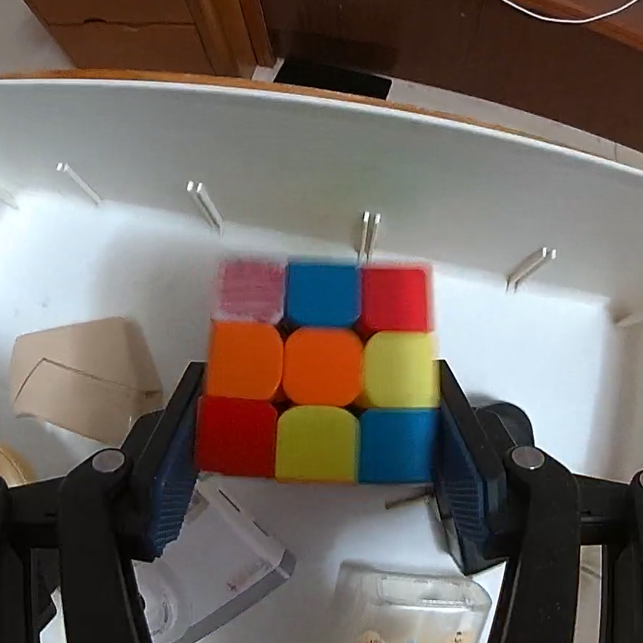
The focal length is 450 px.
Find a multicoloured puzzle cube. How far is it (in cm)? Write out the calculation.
Position in the image: (320, 371)
Opposite edges: (208, 366), (438, 376)
Size in the image = √((438 − 208)² + (376 − 366)²) = 230 px
Real size ≈ 5.5 cm
Distance = focal length × real size / size in the image = 450 × 5.5 / 230 = 10.8 cm
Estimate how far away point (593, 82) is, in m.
0.69
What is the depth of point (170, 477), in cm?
7.8
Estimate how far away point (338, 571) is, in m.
0.13
